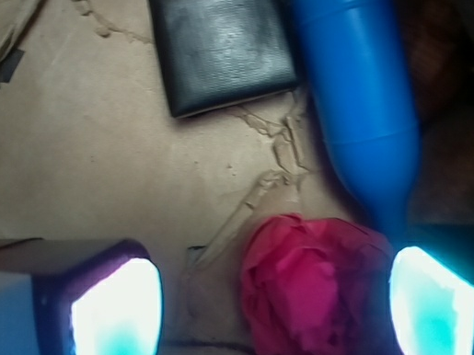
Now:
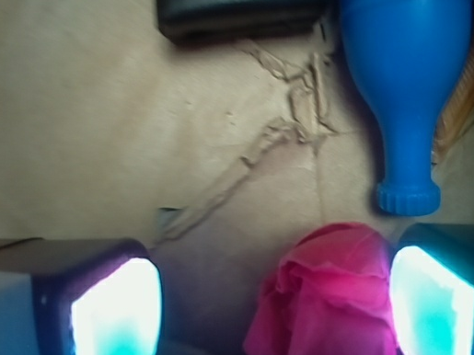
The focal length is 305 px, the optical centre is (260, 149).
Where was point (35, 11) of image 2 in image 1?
[53, 102]
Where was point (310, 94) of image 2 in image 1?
[289, 145]
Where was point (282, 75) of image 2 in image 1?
[266, 132]
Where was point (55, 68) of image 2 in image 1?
[81, 150]
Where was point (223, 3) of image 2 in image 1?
[221, 94]
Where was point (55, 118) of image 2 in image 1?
[89, 191]
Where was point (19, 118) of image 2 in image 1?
[57, 196]
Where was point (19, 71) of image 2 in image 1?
[49, 156]
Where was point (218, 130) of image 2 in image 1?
[222, 180]
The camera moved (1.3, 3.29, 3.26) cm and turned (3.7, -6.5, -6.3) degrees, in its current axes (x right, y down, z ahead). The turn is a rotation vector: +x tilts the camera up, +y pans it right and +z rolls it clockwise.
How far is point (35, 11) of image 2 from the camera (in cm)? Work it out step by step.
Match in image 1: (53, 102)
Lens distortion: too large to triangulate
Estimated depth ≈ 11.3 cm
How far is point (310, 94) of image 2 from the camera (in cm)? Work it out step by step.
Match in image 1: (289, 145)
Lens distortion: small
Corrected for the turn = (289, 145) rotated by (-3.7, 6.5, 6.3) degrees = (324, 170)
Disparity in y = 170 − 94 = 76 px
Pixels from centre = 170 − 149 = 21 px
Depth = (focal length × move down − pixels from centre × move ahead) / disparity = (305 × 3.29 − 21 × 3.26) / 76 = (1003.45 − 68.46) / 76 = 934.99 / 76 = 12.3 cm
